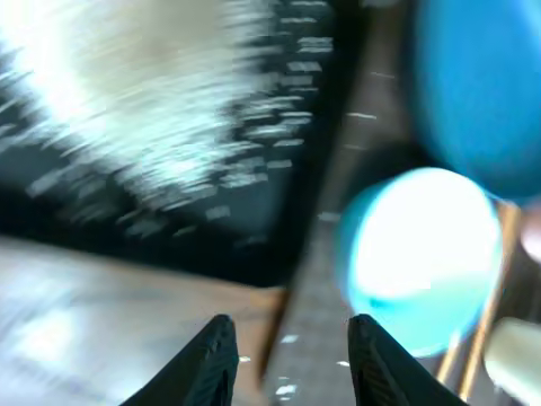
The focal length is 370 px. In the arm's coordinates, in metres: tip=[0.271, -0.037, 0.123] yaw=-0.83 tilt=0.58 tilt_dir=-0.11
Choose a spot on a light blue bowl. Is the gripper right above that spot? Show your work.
Light blue bowl: pixel (427, 317)
Where the gripper would land: (186, 243)
Gap right in the image: about 0.162 m
Gap up in the image: about -0.060 m
Image right, in the arm's axes = (cos(yaw), sin(yaw)) = (cos(-0.83), sin(-0.83)) = (0.675, -0.738)
Image up, in the arm's axes = (-sin(yaw), cos(yaw)) = (0.738, 0.675)
Move = gap right * image right + gap up * image up = 0.162 * (0.675, -0.738) + (-0.060) * (0.738, 0.675) = (0.065, -0.160) m
Target = tip + move = (0.271, -0.037) + (0.065, -0.160) = (0.336, -0.197) m
Length of the move = sqrt(0.065^2 + (-0.160)^2) = 0.173 m
Lined up (within 0.02 m)? 0.173 >= 0.02, so no
